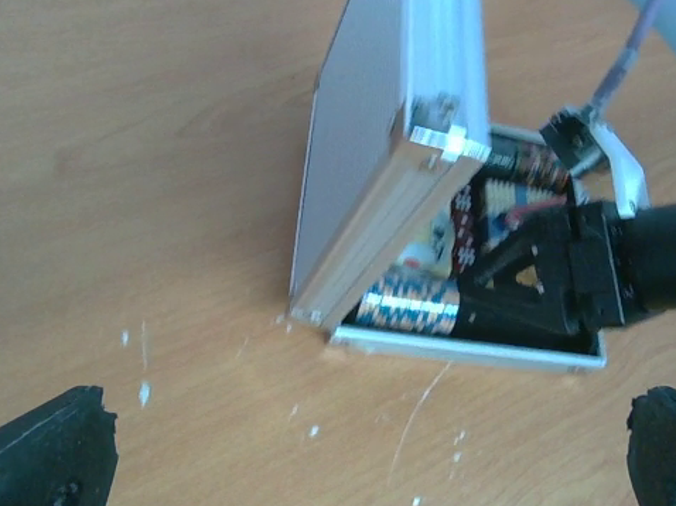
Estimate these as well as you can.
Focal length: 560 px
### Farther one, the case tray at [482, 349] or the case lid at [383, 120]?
case tray

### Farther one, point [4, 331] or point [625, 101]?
point [625, 101]

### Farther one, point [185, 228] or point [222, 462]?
point [185, 228]

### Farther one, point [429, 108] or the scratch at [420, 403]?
scratch at [420, 403]

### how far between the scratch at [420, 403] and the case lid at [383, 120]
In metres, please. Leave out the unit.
0.241

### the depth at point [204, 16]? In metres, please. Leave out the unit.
0.496

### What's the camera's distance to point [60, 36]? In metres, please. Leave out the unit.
0.453

